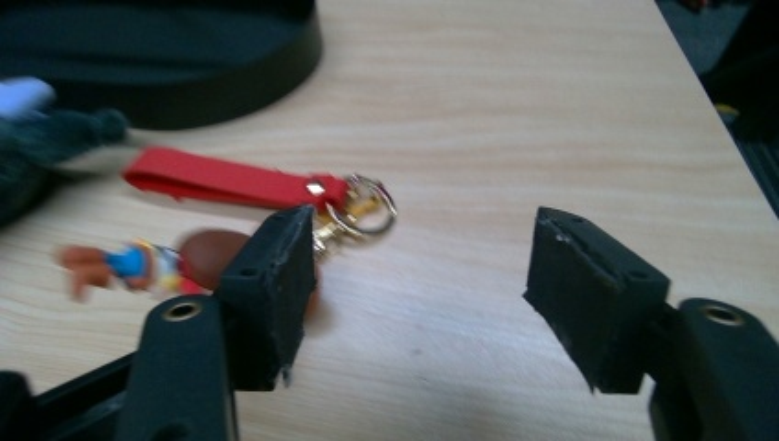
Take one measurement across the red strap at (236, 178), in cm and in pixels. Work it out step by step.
Actual size ~ 1.9 cm
Edge pixels: (232, 203), (239, 163)
Size in the image = sqrt((239 - 232)**2 + (203 - 163)**2) = 41 px
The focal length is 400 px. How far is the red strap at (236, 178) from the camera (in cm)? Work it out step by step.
Depth = focal length * actual size / size in the image = 400 * 1.9 / 41 = 18.5 cm
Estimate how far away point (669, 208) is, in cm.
17.2
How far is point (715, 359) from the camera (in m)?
0.055
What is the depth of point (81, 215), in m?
0.182
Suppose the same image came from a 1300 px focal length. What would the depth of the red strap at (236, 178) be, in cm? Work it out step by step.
Depth = focal length * actual size / size in the image = 1300 * 1.9 / 41 = 60.2 cm
